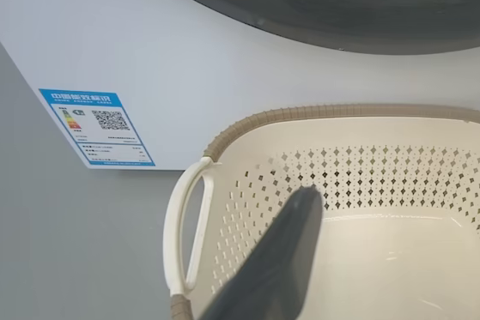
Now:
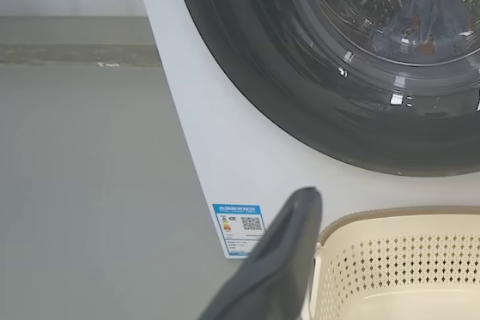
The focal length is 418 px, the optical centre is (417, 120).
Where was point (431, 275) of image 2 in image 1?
[385, 195]
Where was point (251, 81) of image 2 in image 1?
out of view
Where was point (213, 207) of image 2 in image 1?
[42, 94]
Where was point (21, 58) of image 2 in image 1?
out of view
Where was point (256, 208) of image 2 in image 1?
[112, 98]
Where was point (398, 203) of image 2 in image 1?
[341, 99]
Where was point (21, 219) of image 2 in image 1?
out of view
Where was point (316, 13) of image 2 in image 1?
out of view
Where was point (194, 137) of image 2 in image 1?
out of view
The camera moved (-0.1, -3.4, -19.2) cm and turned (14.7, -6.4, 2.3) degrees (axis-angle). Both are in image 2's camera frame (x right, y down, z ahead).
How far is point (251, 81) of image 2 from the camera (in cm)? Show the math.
Same point in image 1: out of view, so can't triangulate
Depth ≈ 43.5 cm
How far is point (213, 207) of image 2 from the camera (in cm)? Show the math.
Same point in image 1: (42, 94)
Lens distortion: too large to triangulate
Depth ≈ 56.1 cm
